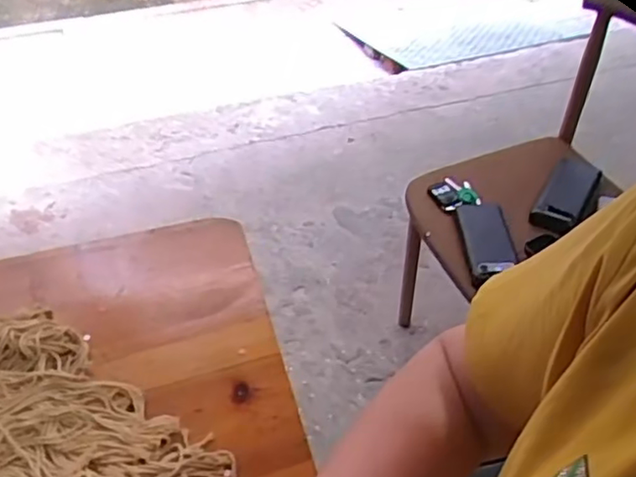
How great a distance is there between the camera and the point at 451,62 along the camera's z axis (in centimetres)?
212.0

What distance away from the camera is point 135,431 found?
1.363 ft

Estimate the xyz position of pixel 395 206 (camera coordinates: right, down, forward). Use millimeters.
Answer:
(196, -82, 1565)

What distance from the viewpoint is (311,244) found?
1486 mm

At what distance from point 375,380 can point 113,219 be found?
78.1 cm

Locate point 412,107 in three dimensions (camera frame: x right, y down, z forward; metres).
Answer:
(0.285, -0.397, 1.872)

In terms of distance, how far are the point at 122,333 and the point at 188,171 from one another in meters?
1.189

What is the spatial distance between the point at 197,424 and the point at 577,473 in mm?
263

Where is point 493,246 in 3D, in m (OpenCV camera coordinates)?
(0.272, 0.012, 0.959)

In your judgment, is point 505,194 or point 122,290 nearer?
point 122,290

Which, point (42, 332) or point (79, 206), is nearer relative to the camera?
point (42, 332)

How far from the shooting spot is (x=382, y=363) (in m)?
1.266

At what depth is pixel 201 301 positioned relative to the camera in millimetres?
513

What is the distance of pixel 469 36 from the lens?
222.7 cm

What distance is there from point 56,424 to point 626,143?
169.4 centimetres

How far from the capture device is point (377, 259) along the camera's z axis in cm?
144.7

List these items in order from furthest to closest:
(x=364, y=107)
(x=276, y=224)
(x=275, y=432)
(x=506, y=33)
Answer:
1. (x=506, y=33)
2. (x=364, y=107)
3. (x=276, y=224)
4. (x=275, y=432)

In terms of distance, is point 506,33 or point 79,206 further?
point 506,33

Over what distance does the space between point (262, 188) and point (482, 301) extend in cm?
125.4

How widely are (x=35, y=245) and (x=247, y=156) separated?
0.587 metres

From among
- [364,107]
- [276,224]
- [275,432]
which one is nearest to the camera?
[275,432]

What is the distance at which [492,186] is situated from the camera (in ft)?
3.444

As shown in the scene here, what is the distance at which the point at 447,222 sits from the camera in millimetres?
976
